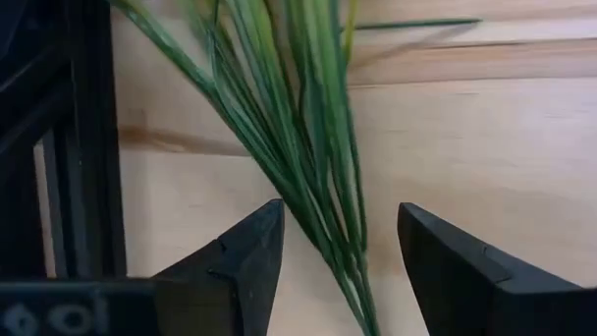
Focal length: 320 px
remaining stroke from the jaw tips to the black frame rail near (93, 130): 39mm
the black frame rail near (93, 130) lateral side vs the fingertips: Left
